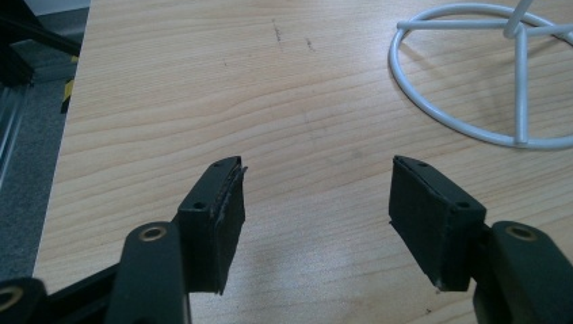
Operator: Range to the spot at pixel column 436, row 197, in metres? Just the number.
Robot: 0.077
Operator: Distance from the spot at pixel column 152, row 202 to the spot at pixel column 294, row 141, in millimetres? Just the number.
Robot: 83
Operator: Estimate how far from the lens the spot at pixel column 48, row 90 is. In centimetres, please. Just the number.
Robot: 119.4
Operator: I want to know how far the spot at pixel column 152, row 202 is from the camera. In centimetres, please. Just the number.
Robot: 15.3
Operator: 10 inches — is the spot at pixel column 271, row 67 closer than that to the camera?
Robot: Yes
